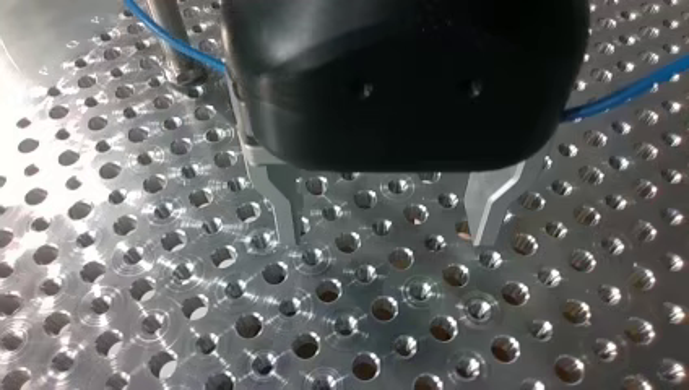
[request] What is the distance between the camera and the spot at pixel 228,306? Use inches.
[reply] 6.6
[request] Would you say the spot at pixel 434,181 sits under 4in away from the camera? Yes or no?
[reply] No.
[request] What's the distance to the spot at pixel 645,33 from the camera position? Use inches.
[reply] 9.6
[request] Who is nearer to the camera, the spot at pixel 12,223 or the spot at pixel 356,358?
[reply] spot at pixel 356,358
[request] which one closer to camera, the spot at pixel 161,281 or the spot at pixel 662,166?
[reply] spot at pixel 161,281
